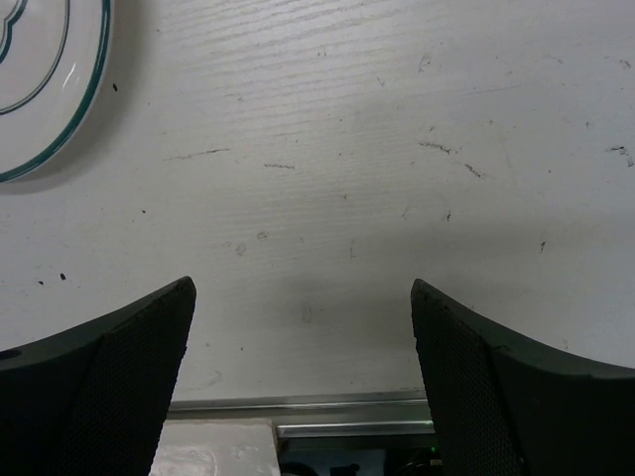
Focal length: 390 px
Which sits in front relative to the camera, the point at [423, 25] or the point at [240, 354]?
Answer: The point at [423, 25]
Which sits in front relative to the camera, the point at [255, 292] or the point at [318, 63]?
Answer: The point at [318, 63]
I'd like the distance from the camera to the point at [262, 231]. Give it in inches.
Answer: ~8.4 inches
